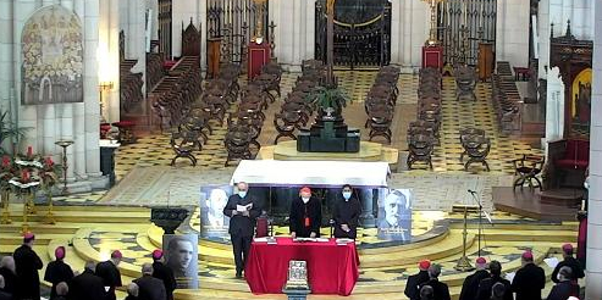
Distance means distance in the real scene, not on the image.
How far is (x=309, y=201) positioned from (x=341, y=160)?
282 inches

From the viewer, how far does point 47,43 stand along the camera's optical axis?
31.6m

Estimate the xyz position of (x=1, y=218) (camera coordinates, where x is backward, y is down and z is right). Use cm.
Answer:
(-3024, 108, -467)

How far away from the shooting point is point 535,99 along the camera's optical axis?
139 feet

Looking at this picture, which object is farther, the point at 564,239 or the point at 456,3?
the point at 456,3

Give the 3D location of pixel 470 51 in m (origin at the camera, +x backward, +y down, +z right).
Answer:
(-51.64, -2.62, 4.53)

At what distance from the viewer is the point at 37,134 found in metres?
32.1

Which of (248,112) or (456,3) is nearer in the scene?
(248,112)

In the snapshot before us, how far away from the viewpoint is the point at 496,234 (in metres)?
29.4

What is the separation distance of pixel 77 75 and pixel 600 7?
40.1ft

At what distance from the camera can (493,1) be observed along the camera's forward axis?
51.3m

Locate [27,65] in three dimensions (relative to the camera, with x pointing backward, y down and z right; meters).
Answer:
(-31.53, -1.38, -4.45)

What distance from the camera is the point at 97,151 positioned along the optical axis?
33.1 meters

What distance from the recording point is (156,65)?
145 feet

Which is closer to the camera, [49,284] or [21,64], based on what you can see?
[49,284]

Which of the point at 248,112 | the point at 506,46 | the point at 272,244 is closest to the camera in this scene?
the point at 272,244

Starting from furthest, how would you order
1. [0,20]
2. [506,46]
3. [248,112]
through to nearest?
1. [506,46]
2. [248,112]
3. [0,20]

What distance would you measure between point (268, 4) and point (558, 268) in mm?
29970

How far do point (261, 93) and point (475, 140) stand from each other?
7.09 m

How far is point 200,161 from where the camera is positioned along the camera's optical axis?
36.1 metres

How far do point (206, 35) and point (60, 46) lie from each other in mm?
18847

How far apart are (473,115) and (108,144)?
1177 cm

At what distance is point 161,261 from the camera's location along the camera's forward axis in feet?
77.7
